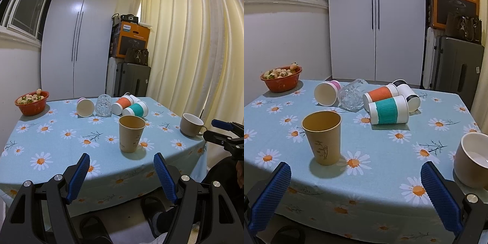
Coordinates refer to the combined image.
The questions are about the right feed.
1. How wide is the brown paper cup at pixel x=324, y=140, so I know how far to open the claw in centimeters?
5.7
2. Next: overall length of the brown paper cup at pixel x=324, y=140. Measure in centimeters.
10.2
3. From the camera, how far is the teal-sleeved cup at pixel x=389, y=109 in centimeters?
38.8
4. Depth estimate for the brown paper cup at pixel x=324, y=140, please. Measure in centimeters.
27.0
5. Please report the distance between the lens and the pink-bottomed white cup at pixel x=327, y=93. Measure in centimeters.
50.1
